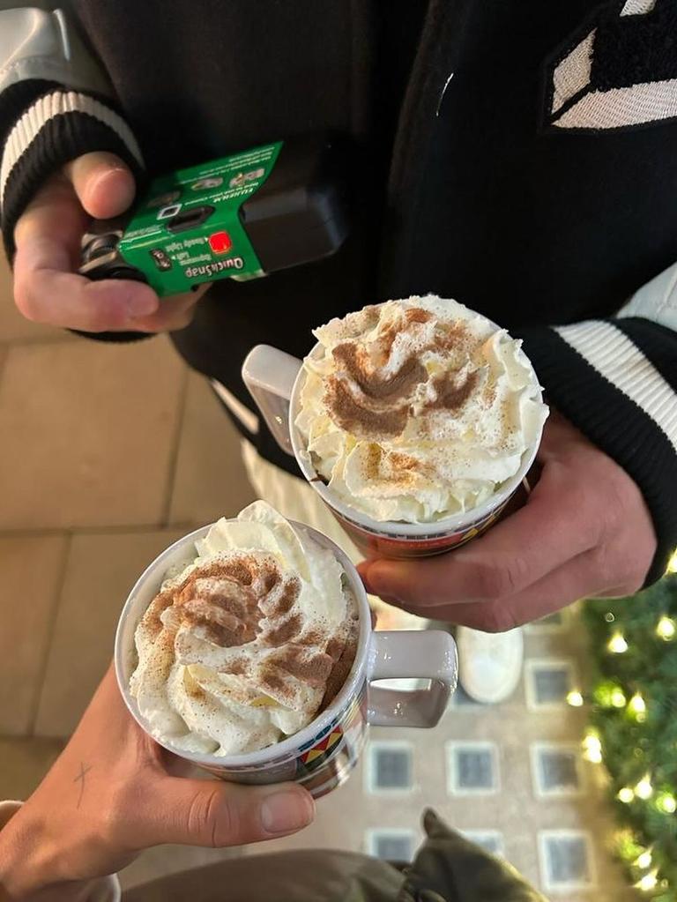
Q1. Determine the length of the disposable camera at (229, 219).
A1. 10.4 centimeters.

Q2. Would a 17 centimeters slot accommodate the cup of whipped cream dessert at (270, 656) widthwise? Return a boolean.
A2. True

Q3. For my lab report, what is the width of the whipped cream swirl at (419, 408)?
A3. 8.1 centimeters.

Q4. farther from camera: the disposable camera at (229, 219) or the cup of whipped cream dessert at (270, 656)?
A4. The disposable camera.

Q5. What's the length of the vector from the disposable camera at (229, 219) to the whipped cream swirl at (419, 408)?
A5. 11.3 centimeters.

